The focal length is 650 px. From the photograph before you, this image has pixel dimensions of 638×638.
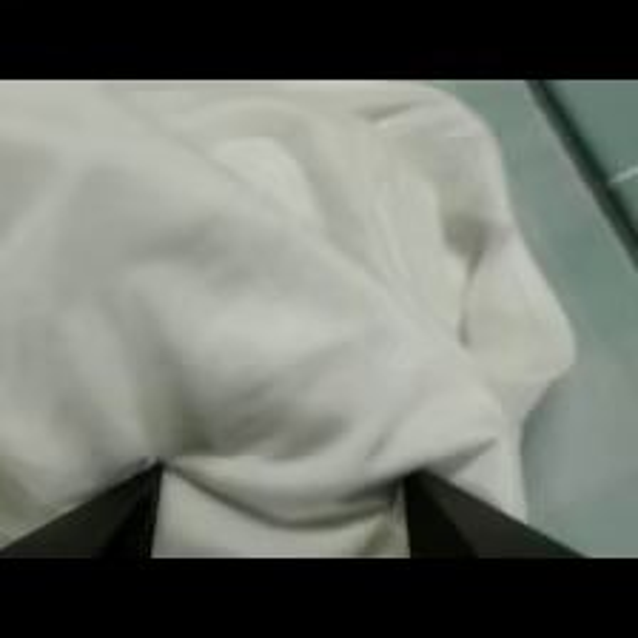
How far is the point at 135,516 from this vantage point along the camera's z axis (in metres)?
0.167

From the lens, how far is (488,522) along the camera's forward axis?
15.0 centimetres

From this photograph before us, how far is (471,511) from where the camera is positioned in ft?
0.514

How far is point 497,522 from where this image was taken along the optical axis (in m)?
0.150

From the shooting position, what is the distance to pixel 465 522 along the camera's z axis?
15.2 centimetres

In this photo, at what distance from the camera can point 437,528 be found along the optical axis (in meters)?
0.167

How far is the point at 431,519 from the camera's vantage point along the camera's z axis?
0.171 metres
